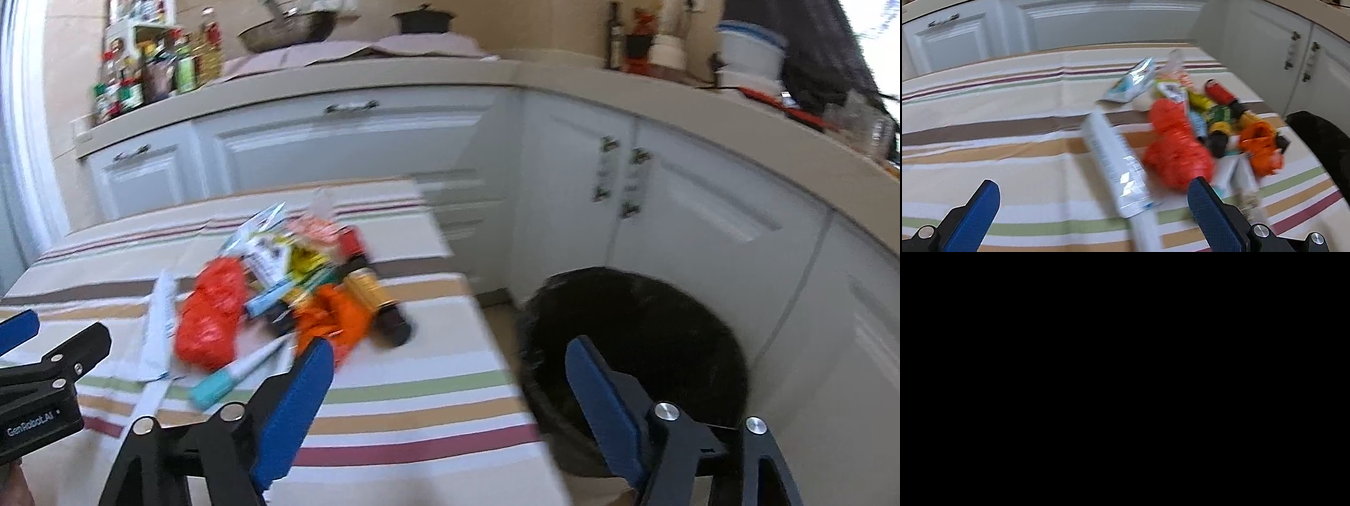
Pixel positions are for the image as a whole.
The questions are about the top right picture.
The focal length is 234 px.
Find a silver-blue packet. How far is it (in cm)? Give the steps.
Position in the image: (1131, 84)
Opposite edges: (1123, 76), (1140, 95)
Size in pixels = sqrt((1140 - 1123)**2 + (95 - 76)**2) = 25 px
Real size ~ 3.3 cm
Distance from the camera = focal length * real size / size in pixels = 234 * 3.3 / 25 = 30.9 cm
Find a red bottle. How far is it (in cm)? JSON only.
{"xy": [1219, 92], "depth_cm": 27.4}
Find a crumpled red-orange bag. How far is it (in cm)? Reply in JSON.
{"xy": [1174, 154], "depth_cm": 17.4}
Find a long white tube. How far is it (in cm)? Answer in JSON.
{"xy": [1124, 189], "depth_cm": 17.5}
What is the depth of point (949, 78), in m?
0.40
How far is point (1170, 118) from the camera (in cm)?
19.8
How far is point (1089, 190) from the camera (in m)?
0.19
